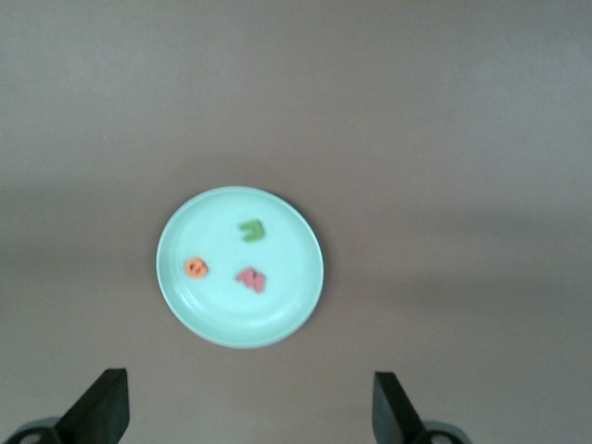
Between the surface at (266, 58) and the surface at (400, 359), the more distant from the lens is the surface at (400, 359).
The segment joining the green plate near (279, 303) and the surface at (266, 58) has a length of 28.7 cm.
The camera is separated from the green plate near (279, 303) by 51.8 cm.
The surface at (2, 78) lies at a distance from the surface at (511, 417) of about 76.0 cm.
